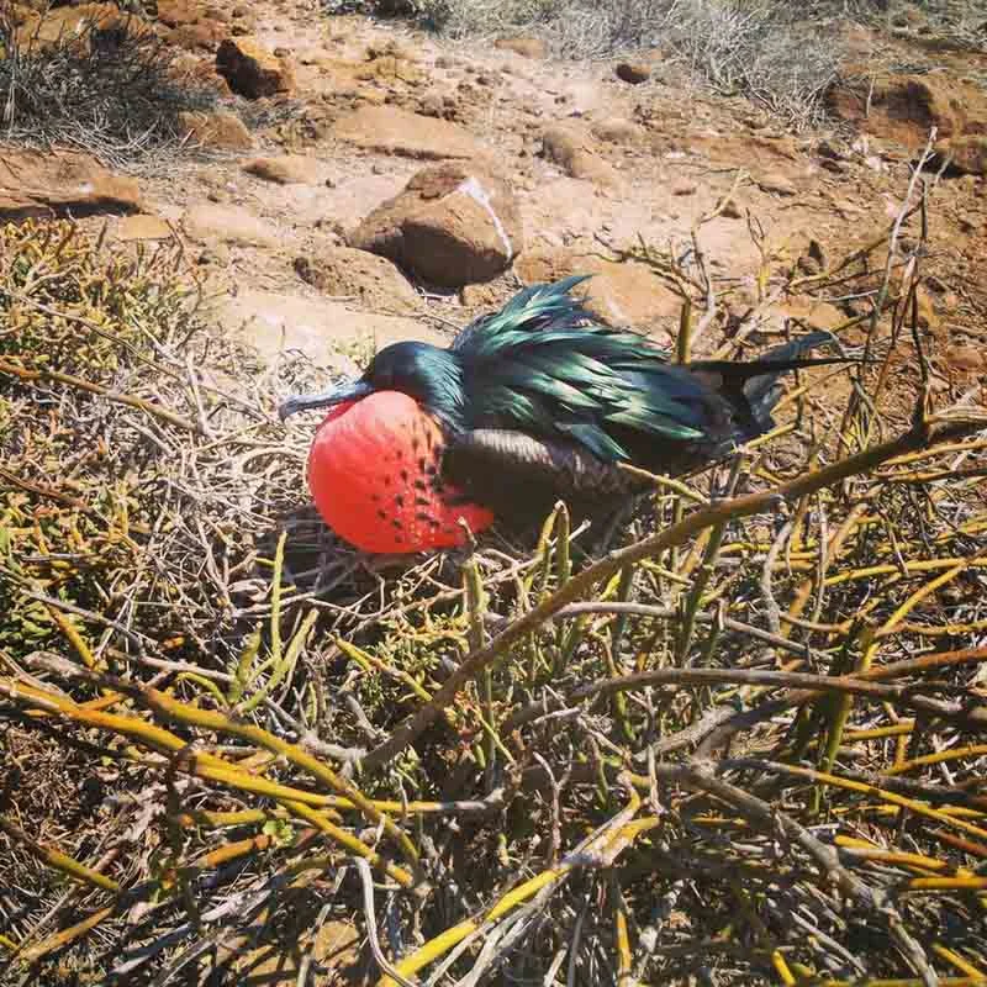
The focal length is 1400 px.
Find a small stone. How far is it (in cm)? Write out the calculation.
Location: (447, 225)
Opposite edges: (348, 237), (520, 218)
Span in pixels = sqrt((520 - 348)**2 + (237 - 218)**2) = 173 px
Physical span ~ 34.0 cm
Distance from the camera = focal length * physical span / span in pixels = 1400 * 34.0 / 173 = 275.1 cm
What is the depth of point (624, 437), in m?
1.69
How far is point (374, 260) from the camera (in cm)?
269.1
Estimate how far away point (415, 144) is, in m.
3.44
